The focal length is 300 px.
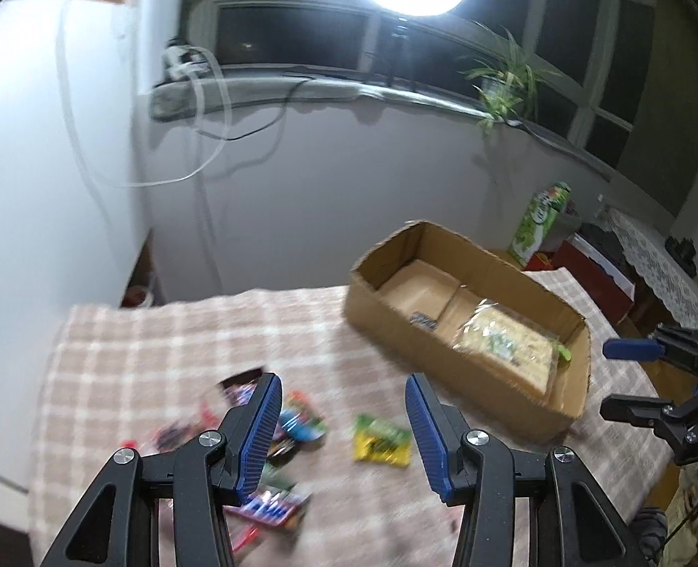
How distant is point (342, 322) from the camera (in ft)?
1.03

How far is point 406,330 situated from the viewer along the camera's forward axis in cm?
25.5

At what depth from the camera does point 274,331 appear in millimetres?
289

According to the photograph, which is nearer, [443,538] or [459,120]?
[443,538]

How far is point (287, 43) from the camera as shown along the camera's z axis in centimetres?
94.1

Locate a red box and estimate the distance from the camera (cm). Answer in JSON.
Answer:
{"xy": [591, 269], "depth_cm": 68.5}

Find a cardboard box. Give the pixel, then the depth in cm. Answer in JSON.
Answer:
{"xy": [448, 368], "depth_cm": 24.5}

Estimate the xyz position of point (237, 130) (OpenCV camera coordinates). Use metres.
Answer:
(-0.224, -0.315, 0.532)

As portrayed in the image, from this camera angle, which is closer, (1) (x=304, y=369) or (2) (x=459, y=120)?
(1) (x=304, y=369)

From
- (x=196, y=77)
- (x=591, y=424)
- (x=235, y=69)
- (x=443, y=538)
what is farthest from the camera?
(x=235, y=69)

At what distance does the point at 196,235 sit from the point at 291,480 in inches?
24.96

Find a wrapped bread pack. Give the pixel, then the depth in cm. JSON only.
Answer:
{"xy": [503, 338], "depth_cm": 27.5}

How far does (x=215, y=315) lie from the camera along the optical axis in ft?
0.94

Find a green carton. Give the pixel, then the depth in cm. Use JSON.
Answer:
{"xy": [542, 219], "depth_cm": 82.9}

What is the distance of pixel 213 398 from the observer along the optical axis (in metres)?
0.23

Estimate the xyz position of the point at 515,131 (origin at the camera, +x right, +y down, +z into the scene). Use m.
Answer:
(0.458, -0.426, 0.673)

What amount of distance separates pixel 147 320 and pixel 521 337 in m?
0.39

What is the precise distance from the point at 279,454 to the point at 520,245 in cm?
101.1

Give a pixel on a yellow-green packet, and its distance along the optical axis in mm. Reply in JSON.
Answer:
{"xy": [381, 440], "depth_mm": 214}

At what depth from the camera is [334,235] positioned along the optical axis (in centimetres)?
77.1

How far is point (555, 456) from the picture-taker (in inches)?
2.37

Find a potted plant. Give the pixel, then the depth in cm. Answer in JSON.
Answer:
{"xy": [503, 81], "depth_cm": 55.8}

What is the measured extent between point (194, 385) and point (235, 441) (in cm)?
19.3
